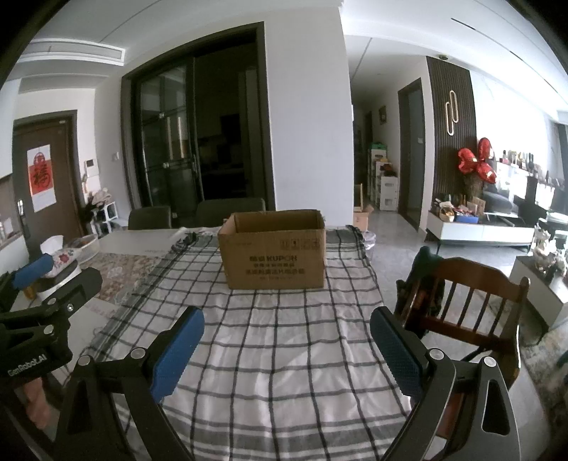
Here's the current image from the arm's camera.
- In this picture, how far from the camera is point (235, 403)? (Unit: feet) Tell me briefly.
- Roughly 0.8ft.
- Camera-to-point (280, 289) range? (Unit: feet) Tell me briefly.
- Depth: 1.7ft.
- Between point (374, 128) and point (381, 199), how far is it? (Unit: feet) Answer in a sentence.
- I get 5.8ft.
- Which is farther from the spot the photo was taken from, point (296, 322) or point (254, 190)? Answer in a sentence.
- Point (254, 190) lies farther out.
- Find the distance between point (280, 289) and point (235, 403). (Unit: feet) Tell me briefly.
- Just about 1.0ft.
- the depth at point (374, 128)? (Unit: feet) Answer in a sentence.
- The depth is 12.7ft.
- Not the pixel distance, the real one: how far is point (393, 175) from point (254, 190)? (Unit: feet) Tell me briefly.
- Close to 8.8ft.
